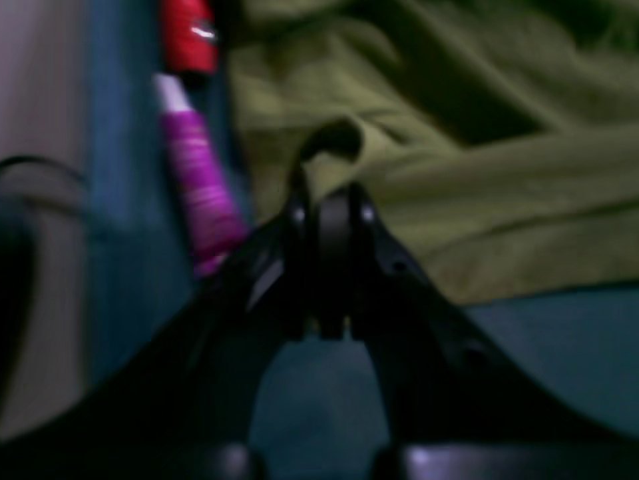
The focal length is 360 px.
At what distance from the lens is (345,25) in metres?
0.167

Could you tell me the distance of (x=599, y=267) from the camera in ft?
0.566

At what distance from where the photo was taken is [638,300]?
179mm

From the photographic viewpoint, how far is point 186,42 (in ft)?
0.500

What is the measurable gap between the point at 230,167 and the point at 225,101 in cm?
3.2

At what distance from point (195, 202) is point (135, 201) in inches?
1.10

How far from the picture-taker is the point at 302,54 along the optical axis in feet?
0.537

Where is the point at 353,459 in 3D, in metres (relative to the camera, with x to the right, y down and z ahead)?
(0.015, 0.098, 0.161)

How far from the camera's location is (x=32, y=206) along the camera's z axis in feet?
0.499

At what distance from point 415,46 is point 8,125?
0.594 ft

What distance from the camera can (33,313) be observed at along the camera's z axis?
149 mm

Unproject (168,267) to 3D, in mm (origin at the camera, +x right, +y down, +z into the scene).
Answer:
(-65, 12, 158)

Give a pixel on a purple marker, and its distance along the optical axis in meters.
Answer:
(198, 177), 0.153 meters

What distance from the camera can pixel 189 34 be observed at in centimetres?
15.3

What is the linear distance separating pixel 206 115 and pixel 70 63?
6.0 centimetres
